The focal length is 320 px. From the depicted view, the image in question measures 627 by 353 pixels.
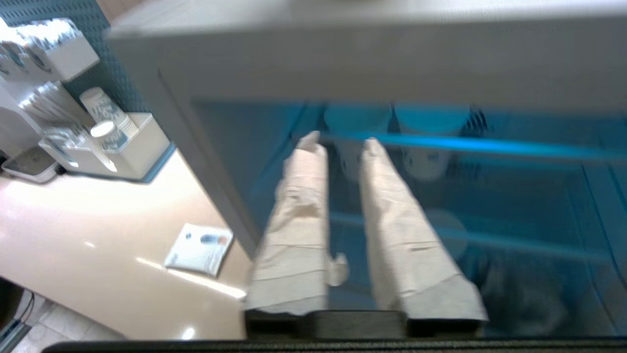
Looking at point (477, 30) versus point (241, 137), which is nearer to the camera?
point (477, 30)

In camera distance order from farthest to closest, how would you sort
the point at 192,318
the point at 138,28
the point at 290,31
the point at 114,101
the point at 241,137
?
1. the point at 114,101
2. the point at 192,318
3. the point at 241,137
4. the point at 138,28
5. the point at 290,31

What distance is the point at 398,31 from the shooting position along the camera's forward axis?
11.4 cm

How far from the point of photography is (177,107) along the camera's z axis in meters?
0.189

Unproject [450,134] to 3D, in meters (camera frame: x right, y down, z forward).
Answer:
(0.141, -0.046, 0.329)

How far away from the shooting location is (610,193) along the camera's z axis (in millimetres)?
302

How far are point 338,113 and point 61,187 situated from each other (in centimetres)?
87.7

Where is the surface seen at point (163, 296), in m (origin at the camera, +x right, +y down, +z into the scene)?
(-0.275, 0.215, 0.579)

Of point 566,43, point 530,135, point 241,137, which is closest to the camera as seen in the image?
point 566,43

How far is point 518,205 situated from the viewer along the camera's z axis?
1.409ft

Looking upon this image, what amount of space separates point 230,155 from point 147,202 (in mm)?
625

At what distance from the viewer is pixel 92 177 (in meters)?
0.858

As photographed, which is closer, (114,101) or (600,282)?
(600,282)

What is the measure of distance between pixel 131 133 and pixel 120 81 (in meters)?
0.125

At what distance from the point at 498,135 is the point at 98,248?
0.782 m

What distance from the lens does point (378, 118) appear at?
1.163 ft

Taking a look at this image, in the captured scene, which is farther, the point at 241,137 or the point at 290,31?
the point at 241,137

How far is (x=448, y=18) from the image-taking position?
0.346 feet

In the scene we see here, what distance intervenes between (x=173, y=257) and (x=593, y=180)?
662mm

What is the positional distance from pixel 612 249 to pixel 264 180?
0.325 metres

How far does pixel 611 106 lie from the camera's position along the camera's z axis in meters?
0.106

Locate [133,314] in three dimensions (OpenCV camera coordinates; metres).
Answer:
(-0.323, 0.242, 0.567)

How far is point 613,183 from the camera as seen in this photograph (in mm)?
300
